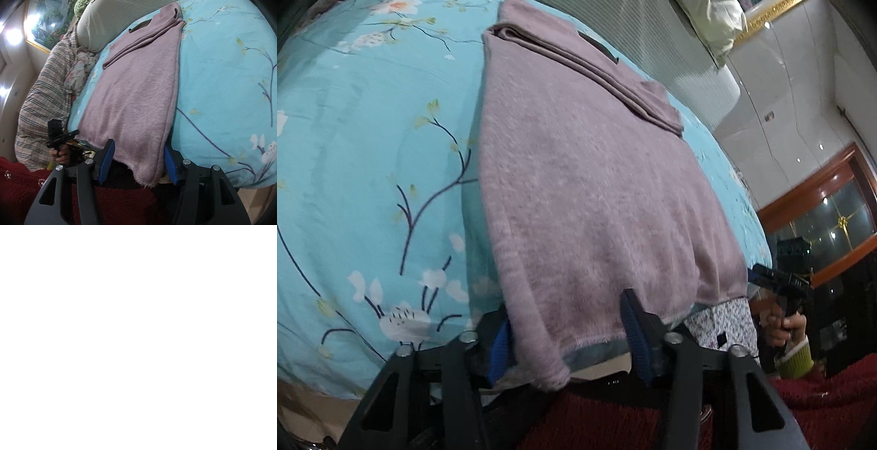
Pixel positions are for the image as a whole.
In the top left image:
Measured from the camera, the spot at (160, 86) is 6.7 in away.
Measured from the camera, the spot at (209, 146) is 3.7 in away.
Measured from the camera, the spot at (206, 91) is 4.7 in away.
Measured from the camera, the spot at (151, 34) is 11.2 in away.
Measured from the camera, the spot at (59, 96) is 25.8 in away.
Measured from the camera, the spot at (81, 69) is 28.3 in away.
